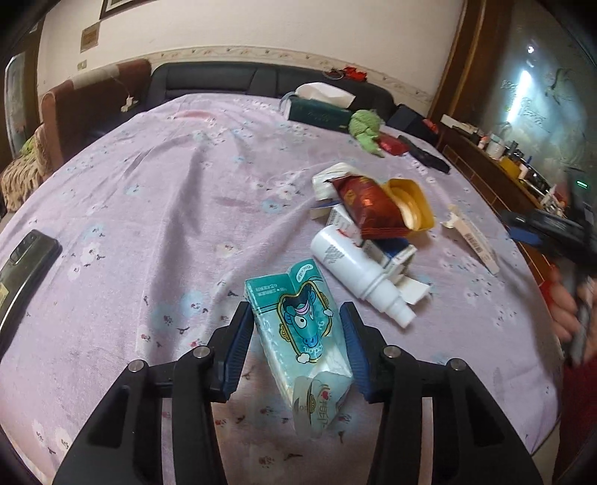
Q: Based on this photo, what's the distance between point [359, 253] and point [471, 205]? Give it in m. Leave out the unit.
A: 0.418
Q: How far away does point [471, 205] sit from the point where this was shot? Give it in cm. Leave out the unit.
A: 39.4
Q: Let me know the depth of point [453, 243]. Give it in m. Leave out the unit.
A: 0.268
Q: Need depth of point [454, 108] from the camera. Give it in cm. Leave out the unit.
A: 97.9
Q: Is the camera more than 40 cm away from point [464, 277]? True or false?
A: false
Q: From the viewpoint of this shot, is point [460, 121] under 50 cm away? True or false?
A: false
